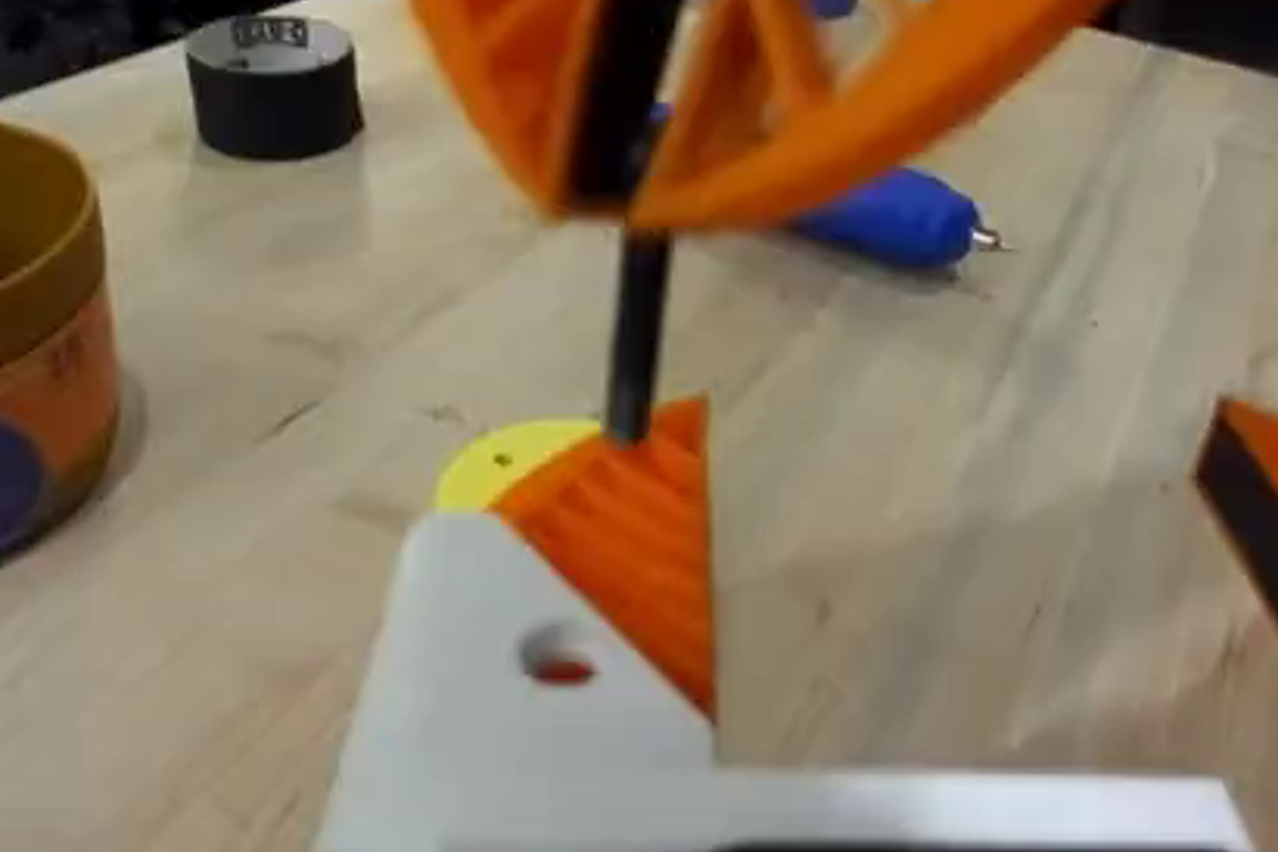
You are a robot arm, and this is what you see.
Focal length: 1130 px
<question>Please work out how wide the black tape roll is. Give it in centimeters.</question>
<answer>7.9 cm.</answer>
